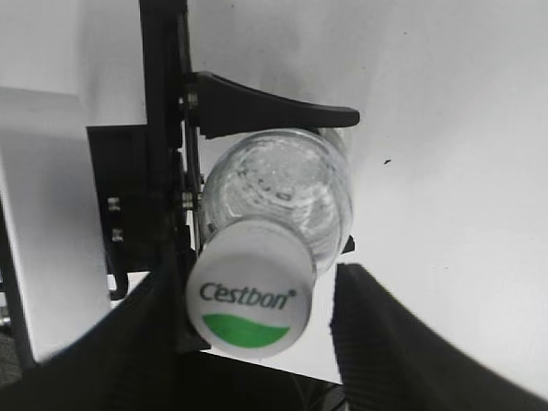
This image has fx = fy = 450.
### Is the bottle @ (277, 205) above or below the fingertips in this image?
above

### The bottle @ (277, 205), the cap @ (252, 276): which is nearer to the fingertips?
cap

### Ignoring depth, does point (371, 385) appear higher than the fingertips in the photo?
no

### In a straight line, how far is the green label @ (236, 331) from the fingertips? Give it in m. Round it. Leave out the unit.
0.01

